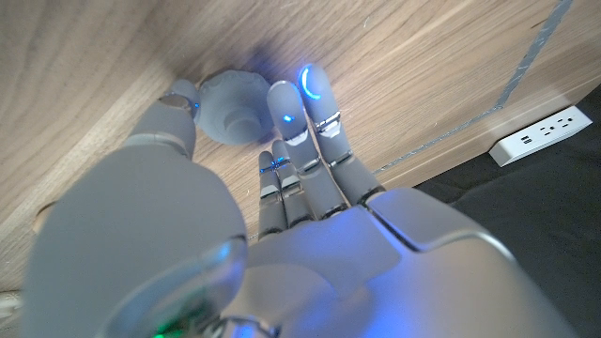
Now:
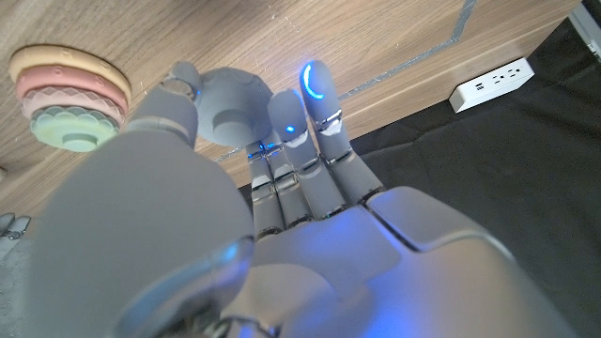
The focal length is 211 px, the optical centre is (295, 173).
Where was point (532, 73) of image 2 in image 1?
[590, 122]
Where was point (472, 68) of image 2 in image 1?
[516, 123]
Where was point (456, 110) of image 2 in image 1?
[501, 164]
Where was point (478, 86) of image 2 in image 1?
[524, 140]
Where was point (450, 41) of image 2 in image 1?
[493, 109]
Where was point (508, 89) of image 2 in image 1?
[562, 139]
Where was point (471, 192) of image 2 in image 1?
[546, 261]
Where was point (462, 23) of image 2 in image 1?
[507, 93]
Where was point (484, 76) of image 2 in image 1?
[529, 128]
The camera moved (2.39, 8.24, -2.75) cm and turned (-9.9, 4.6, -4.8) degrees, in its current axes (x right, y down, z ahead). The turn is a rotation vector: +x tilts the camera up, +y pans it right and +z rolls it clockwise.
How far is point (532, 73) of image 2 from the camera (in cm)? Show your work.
Same point in image 1: (590, 122)
Lens distortion: small, but non-square pixels can throw off triangulation
Depth: about 47.3 cm
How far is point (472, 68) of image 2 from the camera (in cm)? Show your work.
Same point in image 1: (516, 123)
Lens distortion: small, but non-square pixels can throw off triangulation
Depth: about 45.7 cm
